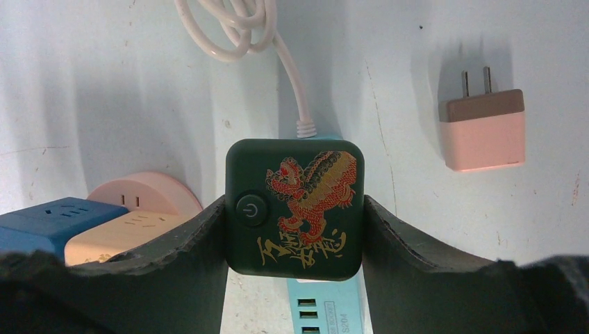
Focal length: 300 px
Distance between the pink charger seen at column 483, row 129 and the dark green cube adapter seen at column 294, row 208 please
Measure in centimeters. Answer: 12.9 cm.
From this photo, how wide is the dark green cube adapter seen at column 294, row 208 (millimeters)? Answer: 55 mm.
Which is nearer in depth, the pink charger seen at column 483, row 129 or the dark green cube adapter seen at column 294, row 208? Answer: The dark green cube adapter.
